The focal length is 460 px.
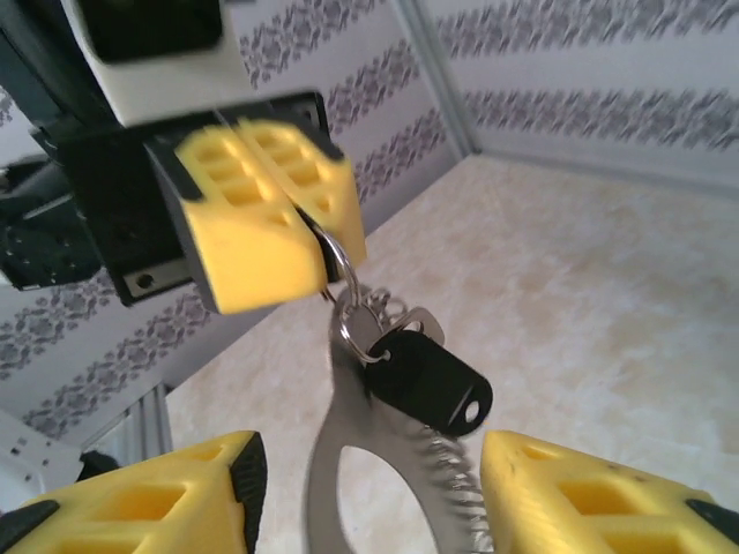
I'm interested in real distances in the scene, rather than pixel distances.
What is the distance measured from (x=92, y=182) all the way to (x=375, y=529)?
1.273 ft

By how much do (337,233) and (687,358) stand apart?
1.336 ft

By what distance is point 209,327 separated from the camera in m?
0.807

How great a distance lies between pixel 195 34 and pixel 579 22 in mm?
564

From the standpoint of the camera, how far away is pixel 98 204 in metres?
0.152

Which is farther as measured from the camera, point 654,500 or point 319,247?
point 319,247

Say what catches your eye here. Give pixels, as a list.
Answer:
- key (430, 380)
- keyring (344, 463)

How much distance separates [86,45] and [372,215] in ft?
2.423

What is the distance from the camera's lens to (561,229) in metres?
0.594

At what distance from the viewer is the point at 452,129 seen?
88.2 centimetres

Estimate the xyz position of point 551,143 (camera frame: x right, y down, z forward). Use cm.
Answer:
(29.3, -22.3, 72.8)

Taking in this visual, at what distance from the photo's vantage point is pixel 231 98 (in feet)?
0.563

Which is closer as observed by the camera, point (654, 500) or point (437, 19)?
point (654, 500)

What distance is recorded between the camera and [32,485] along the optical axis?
41.4cm

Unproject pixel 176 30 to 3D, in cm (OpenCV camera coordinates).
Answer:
(-6.2, -8.0, 14.4)

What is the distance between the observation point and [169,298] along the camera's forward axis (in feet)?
2.479

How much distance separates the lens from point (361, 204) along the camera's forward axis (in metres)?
0.862

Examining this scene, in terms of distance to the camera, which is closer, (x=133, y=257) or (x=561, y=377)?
(x=133, y=257)
